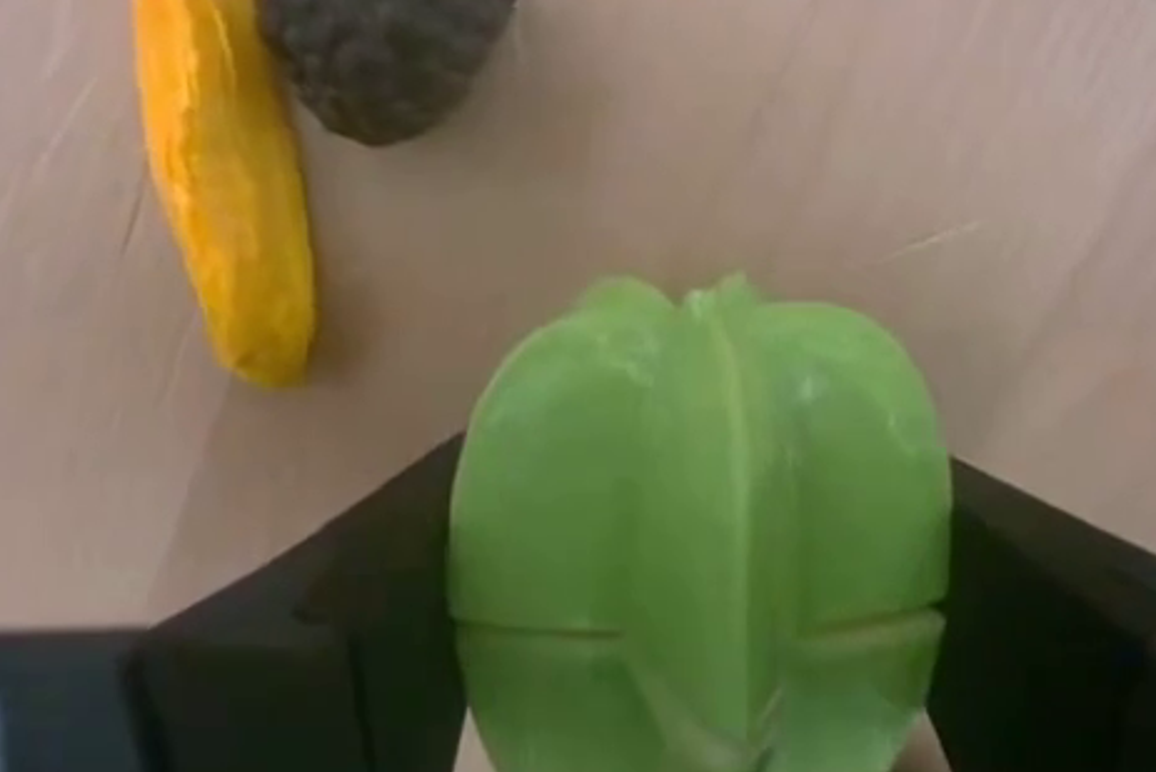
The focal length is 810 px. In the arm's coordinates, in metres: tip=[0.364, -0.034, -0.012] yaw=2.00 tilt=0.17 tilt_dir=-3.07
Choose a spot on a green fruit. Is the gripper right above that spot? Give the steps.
Green fruit: at (700, 523)
Spot straight below the gripper: (662, 470)
Gap right in the image ≈ -0.003 m
Gap up in the image ≈ 0.009 m, after correcting for the viewing angle (in raw pixels, the point is below the landing spot)
Image right, in the arm's axes = (cos(yaw), sin(yaw)) = (cos(2.00), sin(2.00)) = (-0.416, 0.909)
Image up, in the arm's axes = (-sin(yaw), cos(yaw)) = (-0.909, -0.416)
Move = gap right × image right + gap up × image up = -0.003 × (-0.416, 0.909) + 0.009 × (-0.909, -0.416) = (-0.007, -0.006) m
Goal = tip + move = (0.364, -0.034) + (-0.007, -0.006) = (0.357, -0.040) m
Length of the move = √((-0.007)² + (-0.006)²) = 0.009 m
Lined up (within 0.02 m)? 0.009 < 0.02, so yes
